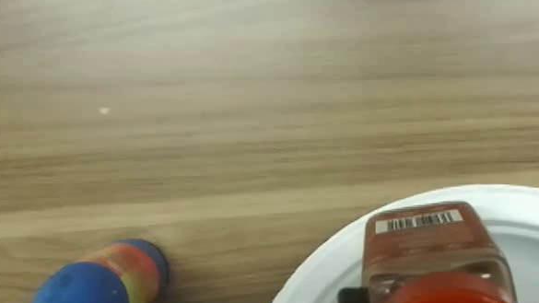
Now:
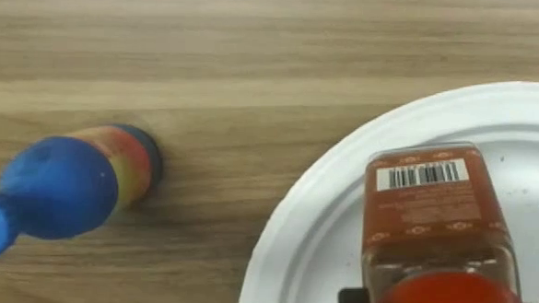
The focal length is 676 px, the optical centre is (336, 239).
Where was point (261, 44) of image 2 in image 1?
[245, 164]
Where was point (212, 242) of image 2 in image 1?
out of view
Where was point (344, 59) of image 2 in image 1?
[316, 171]
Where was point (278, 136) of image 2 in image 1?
[266, 239]
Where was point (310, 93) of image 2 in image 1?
[290, 201]
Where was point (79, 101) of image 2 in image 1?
[98, 222]
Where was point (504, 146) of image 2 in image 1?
hidden
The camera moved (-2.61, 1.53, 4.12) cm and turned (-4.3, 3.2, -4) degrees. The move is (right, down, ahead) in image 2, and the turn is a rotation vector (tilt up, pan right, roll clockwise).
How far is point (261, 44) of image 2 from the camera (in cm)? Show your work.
Match in image 1: (245, 164)
Lens distortion: small
With the camera's turn undone = (245, 164) rotated by (4.3, -3.2, 4) degrees = (212, 104)
Shift in y = 104 − 44 = 60 px
Pixels from centre = 104 − 239 = -135 px
Depth = (focal length × move down − pixels from centre × move ahead) / shift = (676 × 1.53 − (-135) × 4.12) / 60 = (1034.28 − (-556.2)) / 60 = 1590.48 / 60 = 26.5 cm
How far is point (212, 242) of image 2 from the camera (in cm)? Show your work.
Match in image 1: out of view, so can't triangulate
Depth by eye ≈ 28.6 cm
